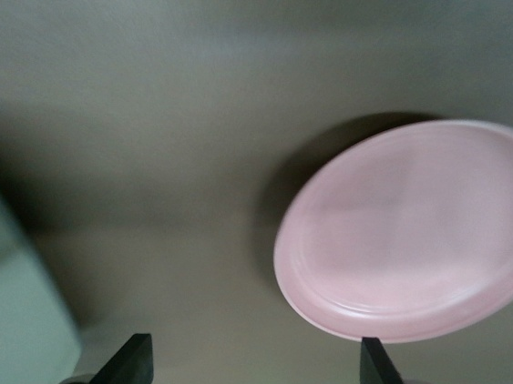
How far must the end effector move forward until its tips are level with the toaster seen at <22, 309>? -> approximately 7 centimetres
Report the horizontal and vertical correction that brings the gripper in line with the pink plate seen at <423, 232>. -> right 12 centimetres, then up 4 centimetres
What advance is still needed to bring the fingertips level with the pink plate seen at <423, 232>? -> approximately 11 centimetres
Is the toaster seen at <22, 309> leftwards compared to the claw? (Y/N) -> Y
